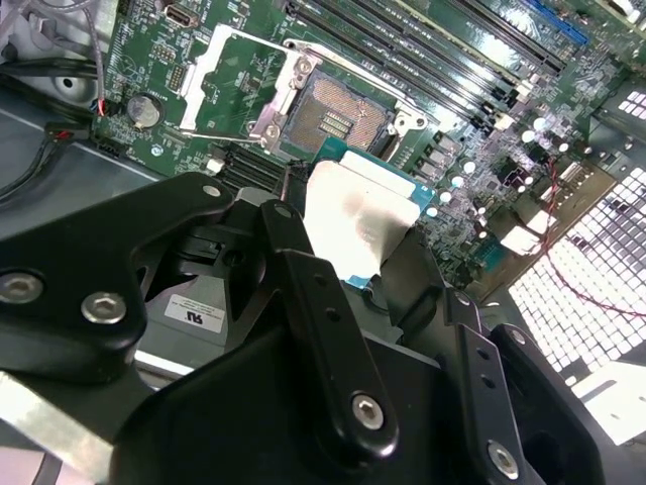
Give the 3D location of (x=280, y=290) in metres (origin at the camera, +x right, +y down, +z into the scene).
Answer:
(-0.009, 0.011, 0.088)

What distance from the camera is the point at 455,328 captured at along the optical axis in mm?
101

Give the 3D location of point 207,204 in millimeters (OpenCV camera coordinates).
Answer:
(-29, -9, 99)

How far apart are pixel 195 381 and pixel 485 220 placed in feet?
0.918

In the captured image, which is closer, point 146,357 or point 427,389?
point 427,389

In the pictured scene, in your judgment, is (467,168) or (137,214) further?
(467,168)

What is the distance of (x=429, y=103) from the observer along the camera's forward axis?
0.252 metres

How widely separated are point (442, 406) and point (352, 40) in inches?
8.36

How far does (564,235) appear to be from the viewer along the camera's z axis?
0.265 meters

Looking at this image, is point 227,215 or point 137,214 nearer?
point 137,214

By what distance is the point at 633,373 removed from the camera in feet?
0.610

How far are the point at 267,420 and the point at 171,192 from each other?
2.36 inches

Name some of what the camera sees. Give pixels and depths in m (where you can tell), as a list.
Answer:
- cpu cover (217, 70)
- chip (358, 217): 0.148 m

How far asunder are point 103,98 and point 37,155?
0.053 m

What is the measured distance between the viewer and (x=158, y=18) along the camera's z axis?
229mm

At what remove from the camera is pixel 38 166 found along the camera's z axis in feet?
0.730

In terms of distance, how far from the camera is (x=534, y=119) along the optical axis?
0.826 feet

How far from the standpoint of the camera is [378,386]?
67 mm
